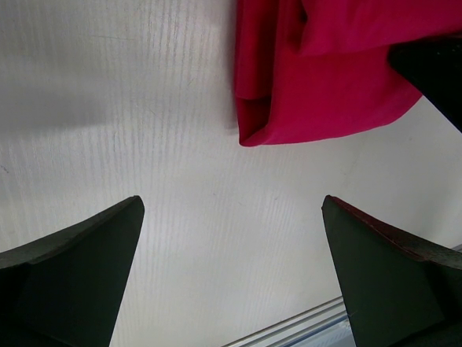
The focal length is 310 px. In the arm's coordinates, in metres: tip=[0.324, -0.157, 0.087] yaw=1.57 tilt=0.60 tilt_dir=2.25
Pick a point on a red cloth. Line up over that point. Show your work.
Red cloth: pixel (316, 79)
Going straight down, the gripper lands at: (169, 136)
Gap right in the picture ≈ 0.078 m
Gap up in the picture ≈ 0.041 m
Picture right, in the arm's axes = (cos(yaw), sin(yaw)) = (cos(1.57), sin(1.57)) = (0.001, 1.000)
Picture up, in the arm's axes = (-sin(yaw), cos(yaw)) = (-1.000, 0.001)
Move = gap right · picture right + gap up · picture up = 0.078 · (0.001, 1.000) + 0.041 · (-1.000, 0.001) = (-0.041, 0.078) m
Target = tip + move = (0.324, -0.157) + (-0.041, 0.078) = (0.283, -0.079) m
Distance to move = √((-0.041)² + 0.078²) = 0.088 m
Lined up already (within 0.02 m)? 0.088 ≥ 0.02, so no
